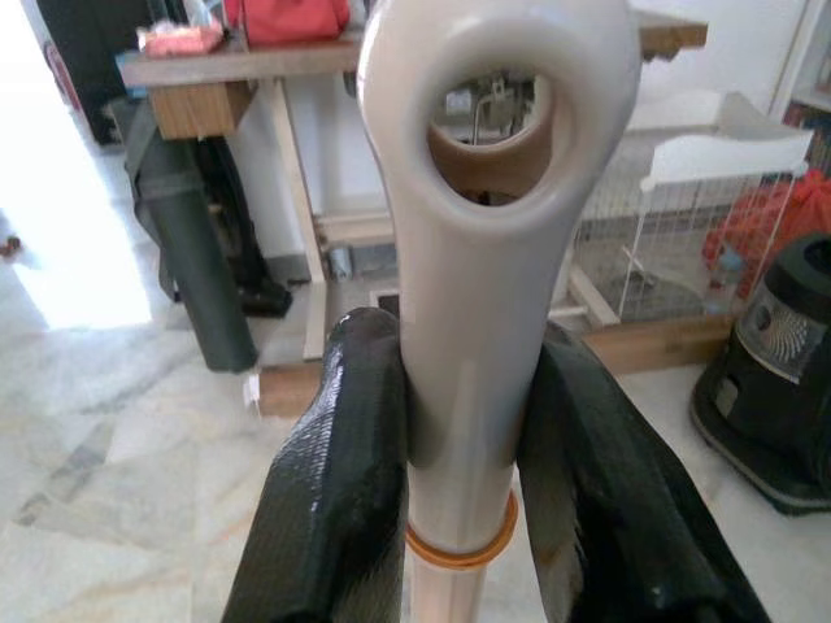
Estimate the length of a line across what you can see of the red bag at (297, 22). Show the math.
Actual span ≈ 20.7 cm
Endpoints: (230, 22), (347, 22)
Span in the image = 347 - 230 = 117 px
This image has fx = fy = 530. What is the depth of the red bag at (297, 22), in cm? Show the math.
Depth = focal length × actual span / span in the image = 530 × 20.7 / 117 = 93.8 cm
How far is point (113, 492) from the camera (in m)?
0.986
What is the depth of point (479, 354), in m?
0.071
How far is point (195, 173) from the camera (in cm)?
101.7
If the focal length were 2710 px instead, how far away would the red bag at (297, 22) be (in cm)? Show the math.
Depth = focal length × actual span / span in the image = 2710 × 20.7 / 117 = 479.5 cm
